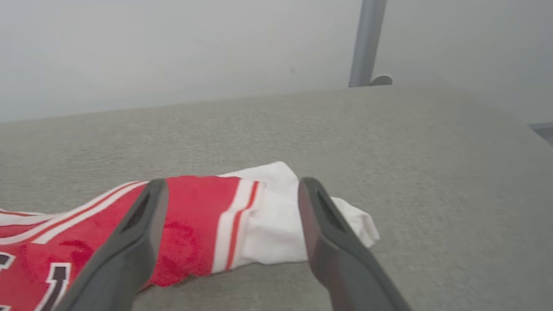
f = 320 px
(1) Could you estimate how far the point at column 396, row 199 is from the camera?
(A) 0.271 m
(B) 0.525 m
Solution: A
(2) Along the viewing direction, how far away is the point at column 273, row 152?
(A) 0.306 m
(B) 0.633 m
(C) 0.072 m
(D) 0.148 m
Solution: A
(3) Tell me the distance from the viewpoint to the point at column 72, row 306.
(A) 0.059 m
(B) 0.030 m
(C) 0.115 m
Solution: A
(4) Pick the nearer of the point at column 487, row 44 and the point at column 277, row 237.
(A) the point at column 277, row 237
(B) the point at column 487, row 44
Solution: A
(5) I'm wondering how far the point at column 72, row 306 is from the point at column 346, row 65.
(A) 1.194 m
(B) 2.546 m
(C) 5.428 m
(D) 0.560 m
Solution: D
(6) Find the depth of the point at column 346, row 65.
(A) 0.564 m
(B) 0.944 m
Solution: A
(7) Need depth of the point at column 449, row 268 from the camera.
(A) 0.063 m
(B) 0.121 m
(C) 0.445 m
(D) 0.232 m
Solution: D
